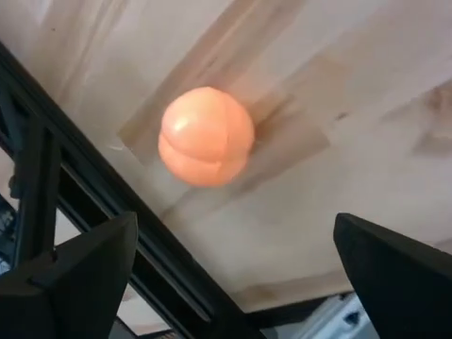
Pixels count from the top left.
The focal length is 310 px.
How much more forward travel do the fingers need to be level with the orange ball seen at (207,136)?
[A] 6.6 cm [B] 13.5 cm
[A]
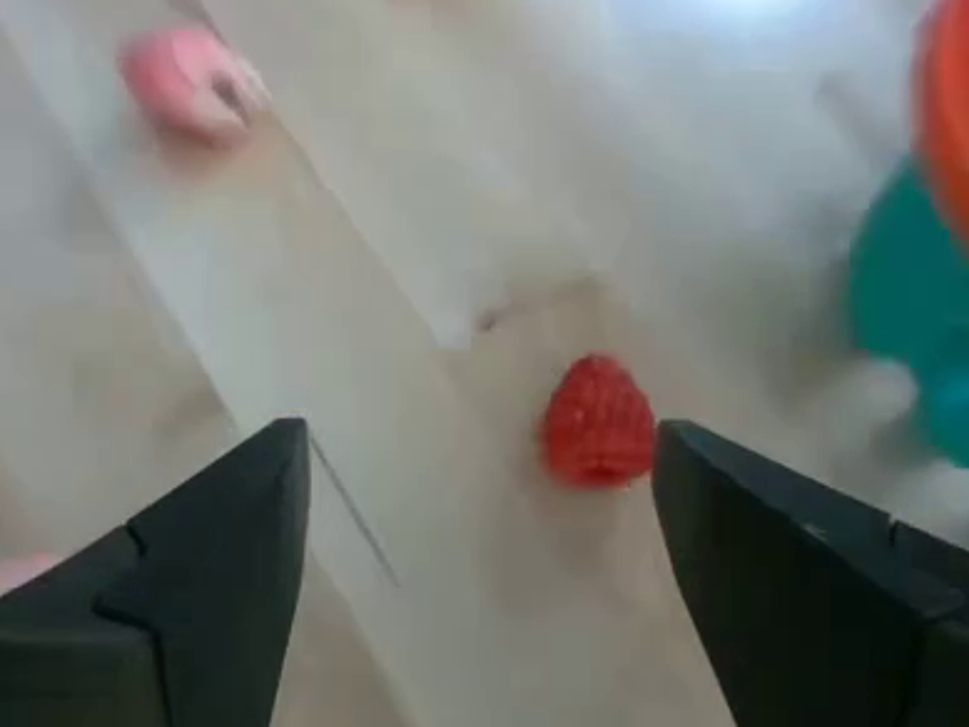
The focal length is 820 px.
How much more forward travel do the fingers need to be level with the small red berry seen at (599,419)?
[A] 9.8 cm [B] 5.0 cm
[B]
